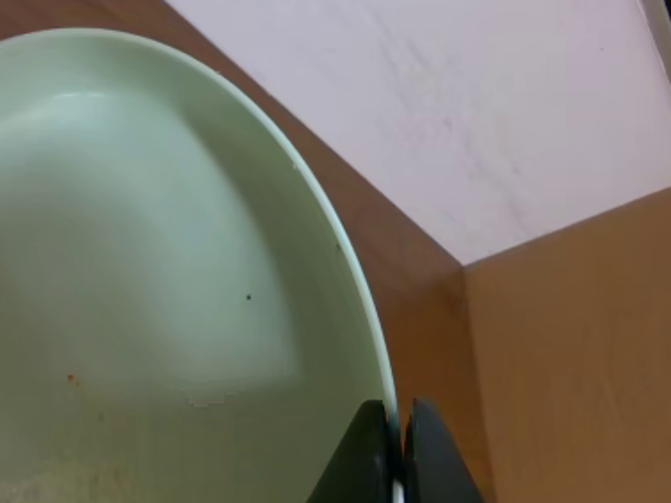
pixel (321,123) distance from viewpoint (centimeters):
65.2
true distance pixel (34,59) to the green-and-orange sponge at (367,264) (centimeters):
No green-and-orange sponge in view
